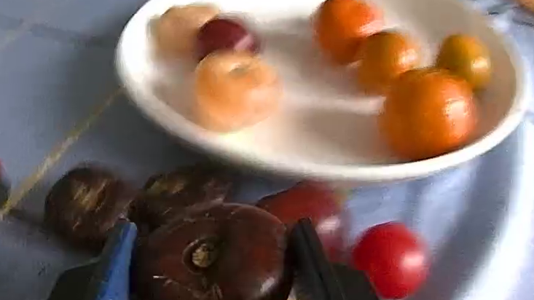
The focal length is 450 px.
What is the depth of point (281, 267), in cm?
10.8
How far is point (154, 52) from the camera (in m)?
0.296
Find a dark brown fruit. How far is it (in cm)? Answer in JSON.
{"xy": [212, 277], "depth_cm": 10.9}
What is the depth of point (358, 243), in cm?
16.8
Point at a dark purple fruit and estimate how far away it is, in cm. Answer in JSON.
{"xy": [224, 33], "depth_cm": 26.4}
